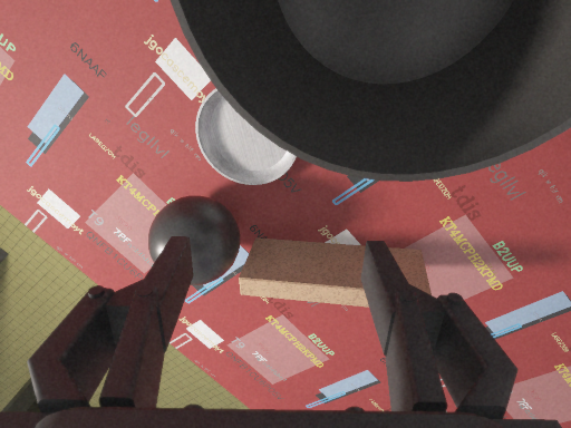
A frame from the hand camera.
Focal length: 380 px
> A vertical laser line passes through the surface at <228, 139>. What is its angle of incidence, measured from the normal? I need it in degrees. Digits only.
0
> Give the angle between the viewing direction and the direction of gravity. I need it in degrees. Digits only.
31
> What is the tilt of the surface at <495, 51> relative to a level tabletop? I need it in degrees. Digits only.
76
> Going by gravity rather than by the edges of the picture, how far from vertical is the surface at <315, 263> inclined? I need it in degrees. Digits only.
0
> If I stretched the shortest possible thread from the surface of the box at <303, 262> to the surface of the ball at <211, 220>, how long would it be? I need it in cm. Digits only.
0.6
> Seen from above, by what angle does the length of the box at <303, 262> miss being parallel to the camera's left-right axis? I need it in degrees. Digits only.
2
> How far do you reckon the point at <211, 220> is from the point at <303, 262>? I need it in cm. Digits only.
6.4
